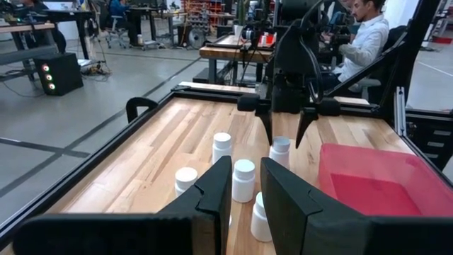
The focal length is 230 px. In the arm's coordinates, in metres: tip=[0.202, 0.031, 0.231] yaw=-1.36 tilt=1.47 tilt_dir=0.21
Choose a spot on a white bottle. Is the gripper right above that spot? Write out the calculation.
White bottle: pixel (243, 188)
Spot straight below the gripper: below the image
Error right in the image ≈ 0.019 m
Error up in the image ≈ 0.223 m
Image right, in the arm's axes = (cos(yaw), sin(yaw)) = (cos(-1.36), sin(-1.36)) = (0.209, -0.978)
Image up, in the arm's axes = (-sin(yaw), cos(yaw)) = (0.978, 0.209)
Move = error right × image right + error up × image up = 0.019 × (0.209, -0.978) + 0.223 × (0.978, 0.209) = (0.222, 0.028) m
Goal = tip + move = (0.202, 0.031) + (0.222, 0.028) = (0.424, 0.059) m
Distance to move = √(0.222² + 0.028²) = 0.224 m
Lined up (within 0.02 m)? 0.224 ≥ 0.02, so no
